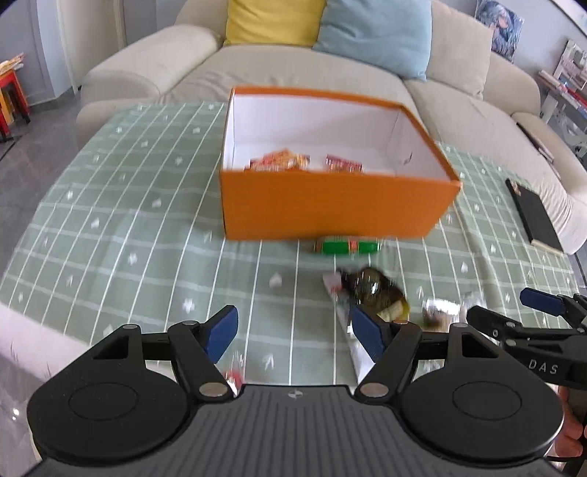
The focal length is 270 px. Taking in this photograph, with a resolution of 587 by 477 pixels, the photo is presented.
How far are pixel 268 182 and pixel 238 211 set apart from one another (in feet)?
0.178

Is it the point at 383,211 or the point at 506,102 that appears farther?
the point at 506,102

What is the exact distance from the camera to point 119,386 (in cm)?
5.3

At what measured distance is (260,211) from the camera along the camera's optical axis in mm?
304

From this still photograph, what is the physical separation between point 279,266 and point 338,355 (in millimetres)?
131

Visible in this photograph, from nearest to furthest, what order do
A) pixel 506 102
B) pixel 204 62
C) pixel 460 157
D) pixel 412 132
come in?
pixel 412 132 → pixel 460 157 → pixel 204 62 → pixel 506 102

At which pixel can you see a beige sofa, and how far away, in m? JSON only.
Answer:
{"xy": [294, 70], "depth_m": 0.705}

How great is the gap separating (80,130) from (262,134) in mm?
619

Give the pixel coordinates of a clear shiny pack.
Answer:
(440, 312)

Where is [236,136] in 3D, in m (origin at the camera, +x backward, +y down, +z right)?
(-0.450, -0.192, -0.104)

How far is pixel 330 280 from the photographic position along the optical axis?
334 mm

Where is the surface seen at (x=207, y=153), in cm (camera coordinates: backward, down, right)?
(-44.8, -16.3, -15.4)

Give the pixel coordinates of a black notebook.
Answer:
(534, 213)

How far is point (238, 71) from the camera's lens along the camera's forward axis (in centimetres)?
66.9

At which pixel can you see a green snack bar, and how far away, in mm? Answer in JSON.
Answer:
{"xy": [347, 247], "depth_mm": 344}

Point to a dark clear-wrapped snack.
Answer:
(371, 290)

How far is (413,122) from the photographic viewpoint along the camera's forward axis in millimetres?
398

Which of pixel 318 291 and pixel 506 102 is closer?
pixel 318 291

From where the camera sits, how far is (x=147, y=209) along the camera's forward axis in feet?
1.189

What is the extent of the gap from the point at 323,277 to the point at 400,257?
0.122m

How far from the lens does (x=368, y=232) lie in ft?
1.183

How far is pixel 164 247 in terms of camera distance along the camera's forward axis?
33.1cm

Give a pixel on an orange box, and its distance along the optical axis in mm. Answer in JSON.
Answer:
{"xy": [330, 206], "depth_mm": 308}
